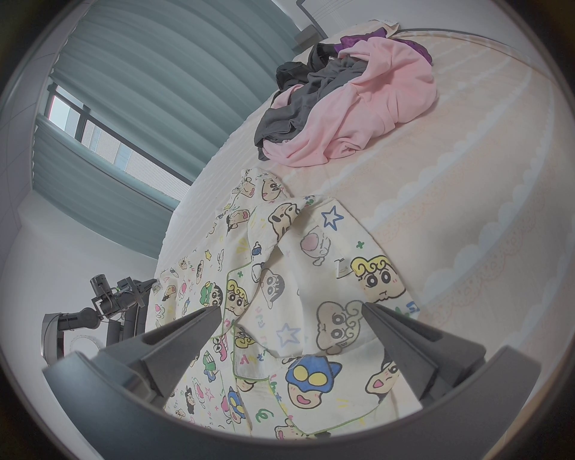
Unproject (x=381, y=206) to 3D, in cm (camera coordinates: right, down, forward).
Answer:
(9.2, -2.2, 13.5)

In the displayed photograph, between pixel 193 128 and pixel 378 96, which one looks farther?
pixel 193 128

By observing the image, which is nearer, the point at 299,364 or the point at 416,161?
the point at 299,364

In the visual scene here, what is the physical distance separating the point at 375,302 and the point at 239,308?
0.550ft

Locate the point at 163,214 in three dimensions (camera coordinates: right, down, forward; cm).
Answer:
(-150.3, -18.6, 158.5)

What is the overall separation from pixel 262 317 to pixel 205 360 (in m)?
0.15

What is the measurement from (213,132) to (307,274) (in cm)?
153.7

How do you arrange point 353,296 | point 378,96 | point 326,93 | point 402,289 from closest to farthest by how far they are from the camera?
point 402,289
point 353,296
point 378,96
point 326,93

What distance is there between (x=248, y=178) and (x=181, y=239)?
0.51 metres

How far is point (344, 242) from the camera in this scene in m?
0.14

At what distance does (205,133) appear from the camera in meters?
1.16

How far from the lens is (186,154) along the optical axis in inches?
48.88

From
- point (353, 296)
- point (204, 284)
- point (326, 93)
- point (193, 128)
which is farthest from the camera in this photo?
point (193, 128)

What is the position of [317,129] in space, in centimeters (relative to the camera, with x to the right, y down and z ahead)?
(4.3, -13.9, 19.3)

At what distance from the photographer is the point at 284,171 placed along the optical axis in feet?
0.90

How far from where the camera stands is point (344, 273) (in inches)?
5.12

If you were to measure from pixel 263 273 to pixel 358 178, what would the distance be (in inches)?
6.44

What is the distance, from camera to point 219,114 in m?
1.08

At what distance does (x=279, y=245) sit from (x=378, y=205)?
0.11 m

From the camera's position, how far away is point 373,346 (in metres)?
0.08

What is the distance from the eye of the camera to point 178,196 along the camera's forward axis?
1.55 meters

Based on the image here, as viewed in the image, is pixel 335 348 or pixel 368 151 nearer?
pixel 335 348

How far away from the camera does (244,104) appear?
42.50 inches
